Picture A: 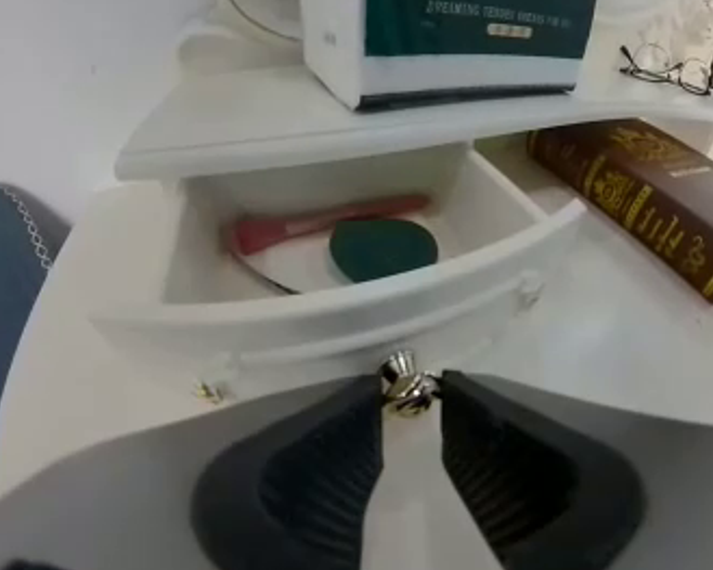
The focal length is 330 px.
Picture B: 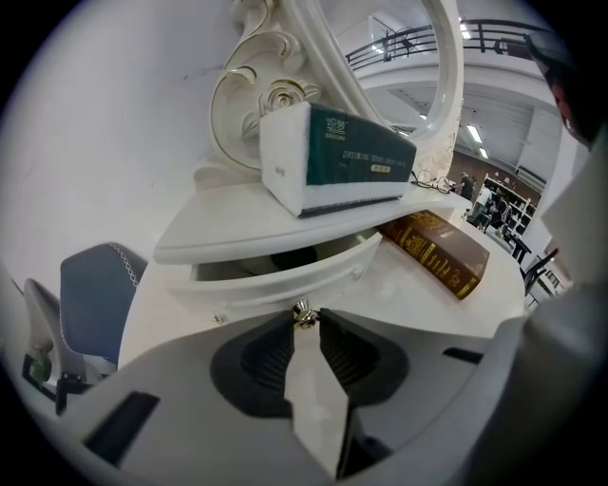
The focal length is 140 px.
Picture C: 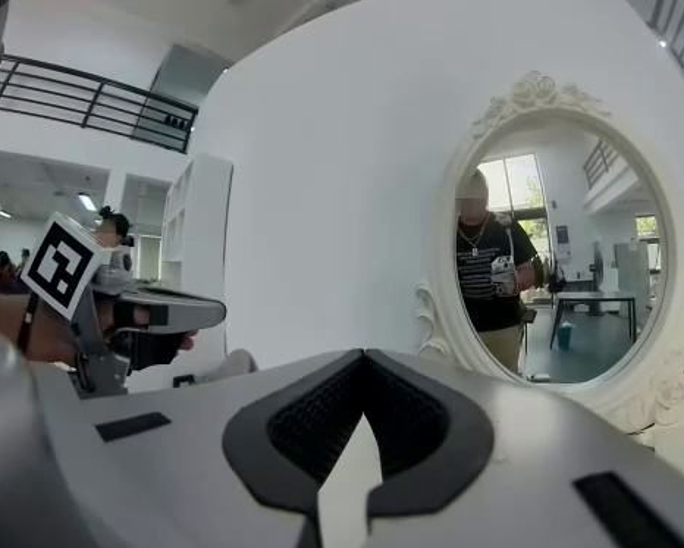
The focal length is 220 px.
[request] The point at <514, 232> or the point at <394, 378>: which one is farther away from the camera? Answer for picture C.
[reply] The point at <514, 232> is the farther one.
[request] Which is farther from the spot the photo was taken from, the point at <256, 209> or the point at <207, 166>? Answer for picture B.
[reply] Probably the point at <207, 166>.
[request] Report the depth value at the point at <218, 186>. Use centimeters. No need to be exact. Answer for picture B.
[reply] Looks like 18 cm.
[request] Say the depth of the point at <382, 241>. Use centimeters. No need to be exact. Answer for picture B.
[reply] 25 cm from the camera.
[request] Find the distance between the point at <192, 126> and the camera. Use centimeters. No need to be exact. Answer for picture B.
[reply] The depth is 13 cm.
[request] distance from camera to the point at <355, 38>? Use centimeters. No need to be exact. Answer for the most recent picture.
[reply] 61 cm.
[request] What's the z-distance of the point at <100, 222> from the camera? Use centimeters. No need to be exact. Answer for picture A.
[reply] Maybe 25 cm.
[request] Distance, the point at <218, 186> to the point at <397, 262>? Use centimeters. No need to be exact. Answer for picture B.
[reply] Close to 30 cm.
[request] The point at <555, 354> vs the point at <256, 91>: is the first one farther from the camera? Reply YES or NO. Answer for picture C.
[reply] NO
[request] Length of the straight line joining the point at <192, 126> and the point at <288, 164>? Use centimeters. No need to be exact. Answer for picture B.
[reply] Around 18 cm, point to point.
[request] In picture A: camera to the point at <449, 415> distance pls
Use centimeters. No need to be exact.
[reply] It's roughly 10 cm from the lens.
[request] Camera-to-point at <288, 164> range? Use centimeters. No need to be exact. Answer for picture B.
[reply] Estimated at 9 cm.
